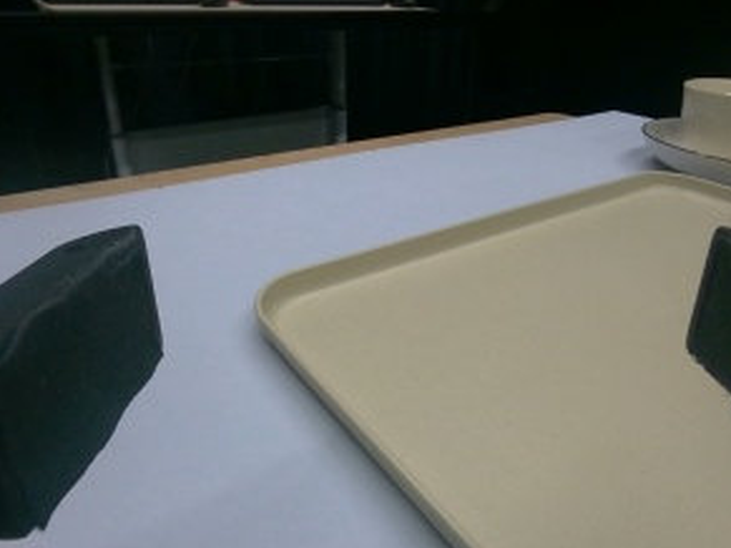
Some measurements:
Looking at the spot at 413,310 and the spot at 671,431, the one further back is the spot at 413,310.
The spot at 694,174 lies at roughly 45.1 centimetres from the camera.
Between the spot at 418,91 and the spot at 267,310, the one closer to the camera is the spot at 267,310.
The spot at 365,270 sits 29.9 centimetres from the camera.
The range from the camera to the spot at 568,267 is 31.4 centimetres.
